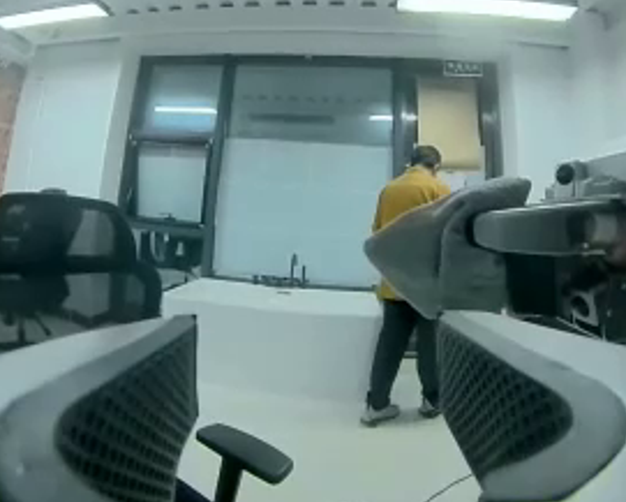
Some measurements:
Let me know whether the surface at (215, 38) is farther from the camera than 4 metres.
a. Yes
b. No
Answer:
b. No
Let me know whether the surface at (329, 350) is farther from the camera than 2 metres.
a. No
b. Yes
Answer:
b. Yes
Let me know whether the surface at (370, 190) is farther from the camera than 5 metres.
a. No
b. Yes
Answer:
a. No
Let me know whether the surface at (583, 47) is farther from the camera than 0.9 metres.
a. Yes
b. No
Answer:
a. Yes
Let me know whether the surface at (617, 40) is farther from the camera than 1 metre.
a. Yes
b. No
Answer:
a. Yes
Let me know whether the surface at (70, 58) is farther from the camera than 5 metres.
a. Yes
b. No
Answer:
b. No
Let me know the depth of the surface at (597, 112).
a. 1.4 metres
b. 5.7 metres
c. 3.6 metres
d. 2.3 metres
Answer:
d. 2.3 metres
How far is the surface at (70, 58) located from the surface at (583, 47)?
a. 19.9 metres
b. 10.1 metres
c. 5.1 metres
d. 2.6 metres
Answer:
c. 5.1 metres
